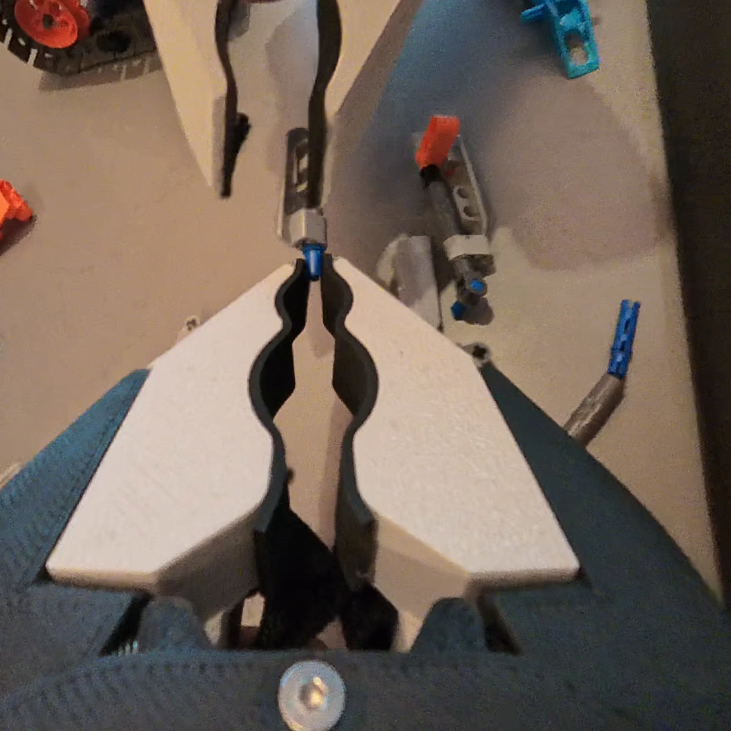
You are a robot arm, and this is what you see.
What's the extra depth of point (35, 81) beyond point (573, 355)? Give it in centimeters. -> 10.7
am i right that point (239, 563) is further from camera than point (338, 435)
(yes/no) -> no
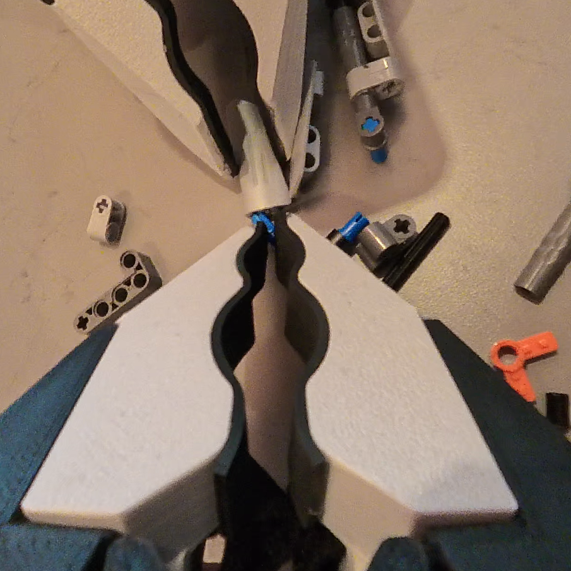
What's the extra depth of point (262, 176) beyond point (489, 565)? Give it in centimeters. -> 9.4
am i right that point (371, 37) is further from camera than point (180, 463)
(yes/no) -> yes
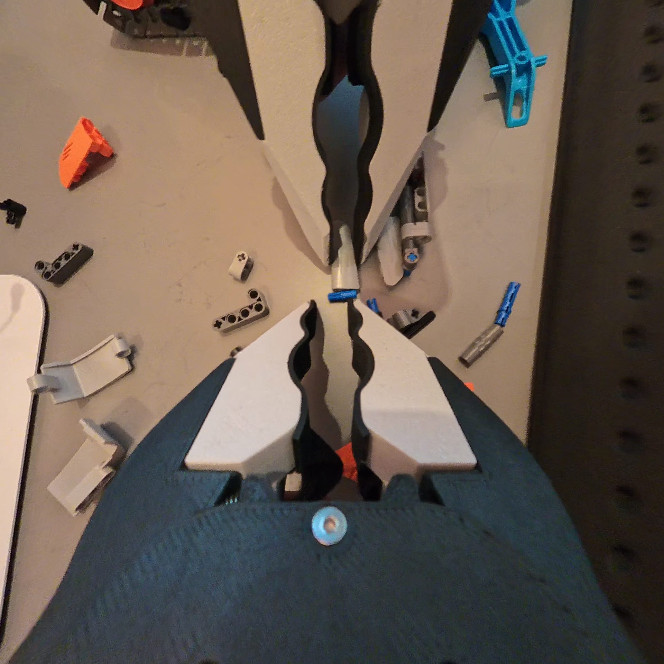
What's the extra depth of point (479, 24) beyond point (370, 630)? Give it in centimeters. -> 5.1
am i right that point (71, 391) is further from camera than point (94, 182)
(yes/no) -> no
